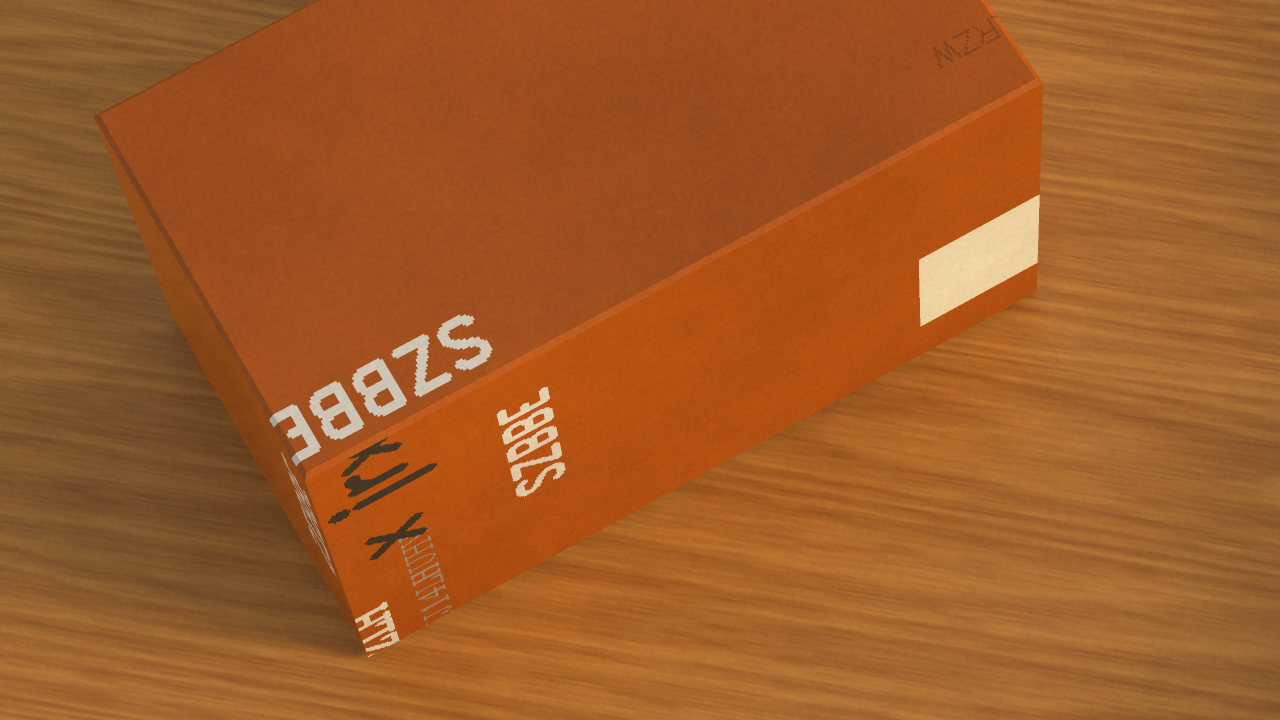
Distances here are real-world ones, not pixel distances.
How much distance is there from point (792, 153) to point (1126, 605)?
9.6 cm

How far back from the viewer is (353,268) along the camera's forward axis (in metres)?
0.622

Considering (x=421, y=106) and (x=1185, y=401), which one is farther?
(x=1185, y=401)

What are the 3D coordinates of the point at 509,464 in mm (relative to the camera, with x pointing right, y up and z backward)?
(-19, -15, -641)

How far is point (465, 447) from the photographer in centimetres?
62.8

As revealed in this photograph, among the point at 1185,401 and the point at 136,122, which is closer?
the point at 136,122

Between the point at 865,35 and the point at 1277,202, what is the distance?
96mm

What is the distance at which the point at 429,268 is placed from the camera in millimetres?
621

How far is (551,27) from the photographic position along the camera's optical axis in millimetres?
635

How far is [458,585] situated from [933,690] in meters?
0.073

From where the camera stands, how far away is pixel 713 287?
627mm

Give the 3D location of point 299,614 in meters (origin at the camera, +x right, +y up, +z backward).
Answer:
(-0.052, -0.039, -0.678)

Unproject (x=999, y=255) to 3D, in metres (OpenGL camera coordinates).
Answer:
(0.055, 0.016, -0.671)

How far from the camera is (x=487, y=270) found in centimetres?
62.0

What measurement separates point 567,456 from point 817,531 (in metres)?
0.049

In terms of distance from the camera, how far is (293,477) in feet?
2.058

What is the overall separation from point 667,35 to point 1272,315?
0.380ft

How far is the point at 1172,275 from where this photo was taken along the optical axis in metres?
0.691

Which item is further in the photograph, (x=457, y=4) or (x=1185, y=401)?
(x=1185, y=401)

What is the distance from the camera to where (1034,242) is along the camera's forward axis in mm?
674
